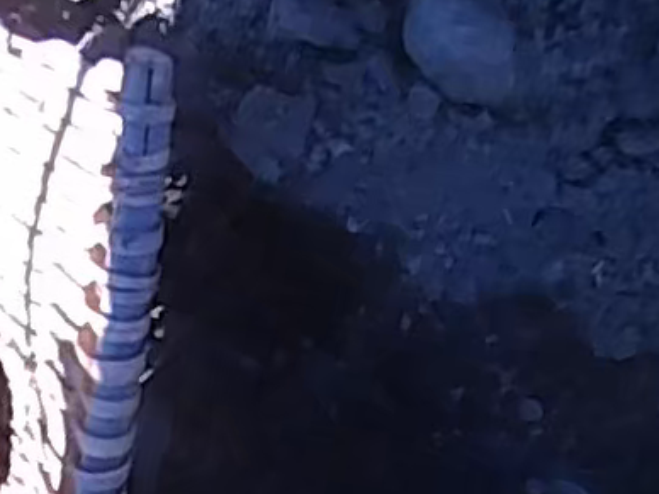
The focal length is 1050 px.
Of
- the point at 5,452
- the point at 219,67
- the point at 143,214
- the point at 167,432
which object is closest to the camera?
the point at 143,214

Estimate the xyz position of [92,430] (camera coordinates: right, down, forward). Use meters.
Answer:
(-0.075, 0.058, 0.331)

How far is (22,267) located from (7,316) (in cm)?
2.3

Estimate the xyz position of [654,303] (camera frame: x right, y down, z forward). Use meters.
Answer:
(0.117, 0.020, 0.373)

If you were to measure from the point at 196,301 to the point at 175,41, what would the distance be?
0.393ft

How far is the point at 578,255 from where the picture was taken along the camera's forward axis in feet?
1.19

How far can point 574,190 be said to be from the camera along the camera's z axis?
0.35 m

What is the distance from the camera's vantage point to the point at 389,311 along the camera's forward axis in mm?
407

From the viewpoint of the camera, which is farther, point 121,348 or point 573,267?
point 573,267

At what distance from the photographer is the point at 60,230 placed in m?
0.37

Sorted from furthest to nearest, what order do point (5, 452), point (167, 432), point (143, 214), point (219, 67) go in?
point (167, 432)
point (5, 452)
point (219, 67)
point (143, 214)

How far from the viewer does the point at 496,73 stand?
33.3 cm

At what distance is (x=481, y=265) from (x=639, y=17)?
0.322 feet

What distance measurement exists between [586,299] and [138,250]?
0.16 m

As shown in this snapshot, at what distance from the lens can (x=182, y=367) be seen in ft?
1.45

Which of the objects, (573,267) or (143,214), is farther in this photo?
(573,267)

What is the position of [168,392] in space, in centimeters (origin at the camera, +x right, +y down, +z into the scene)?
(-6.8, 6.2, 44.3)

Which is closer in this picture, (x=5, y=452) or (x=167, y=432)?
(x=5, y=452)

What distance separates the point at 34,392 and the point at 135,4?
14.7cm

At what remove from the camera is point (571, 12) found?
0.33 metres

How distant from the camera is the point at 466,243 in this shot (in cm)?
36.5

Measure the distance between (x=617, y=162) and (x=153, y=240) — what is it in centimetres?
15.5

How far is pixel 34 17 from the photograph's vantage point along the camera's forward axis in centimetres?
39.0
